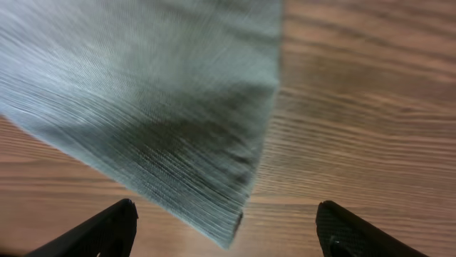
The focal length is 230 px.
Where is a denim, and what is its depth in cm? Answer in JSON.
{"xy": [140, 78], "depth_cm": 13.0}
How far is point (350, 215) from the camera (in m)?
0.077
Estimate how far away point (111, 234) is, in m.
0.075
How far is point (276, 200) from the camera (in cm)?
18.8
